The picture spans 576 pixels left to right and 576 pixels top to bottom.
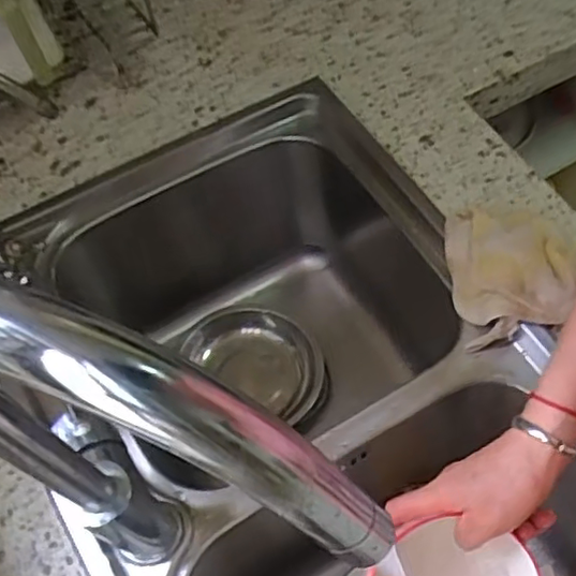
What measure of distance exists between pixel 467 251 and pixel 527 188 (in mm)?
117

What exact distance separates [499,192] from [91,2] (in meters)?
0.49

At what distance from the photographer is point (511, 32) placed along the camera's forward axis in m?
0.76

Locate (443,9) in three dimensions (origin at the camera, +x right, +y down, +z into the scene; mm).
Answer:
(180, -306, 796)

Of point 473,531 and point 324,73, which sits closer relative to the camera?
point 473,531

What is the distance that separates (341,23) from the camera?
31.08 inches

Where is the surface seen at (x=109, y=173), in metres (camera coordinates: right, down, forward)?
(-0.162, -0.102, 0.687)

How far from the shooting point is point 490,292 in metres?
0.55

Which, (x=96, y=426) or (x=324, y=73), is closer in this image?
(x=96, y=426)

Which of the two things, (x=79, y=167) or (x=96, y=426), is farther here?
(x=79, y=167)

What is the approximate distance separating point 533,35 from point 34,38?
49.6cm

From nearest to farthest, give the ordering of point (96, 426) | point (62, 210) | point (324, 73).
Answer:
1. point (96, 426)
2. point (62, 210)
3. point (324, 73)

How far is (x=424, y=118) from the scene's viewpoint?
2.284ft

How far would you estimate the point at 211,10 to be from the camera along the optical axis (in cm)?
81.9

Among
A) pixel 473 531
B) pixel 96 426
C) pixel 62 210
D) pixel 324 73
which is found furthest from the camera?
pixel 324 73

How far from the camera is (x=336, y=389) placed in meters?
0.74

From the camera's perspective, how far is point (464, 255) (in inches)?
22.51

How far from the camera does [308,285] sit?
0.81 m

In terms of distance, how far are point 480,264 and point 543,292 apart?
0.193 feet

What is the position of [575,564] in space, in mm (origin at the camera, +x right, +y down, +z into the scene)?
(287, 275, 602)

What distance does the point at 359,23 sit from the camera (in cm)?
78.4

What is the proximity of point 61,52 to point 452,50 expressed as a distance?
393 mm

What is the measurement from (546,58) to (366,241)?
284 millimetres
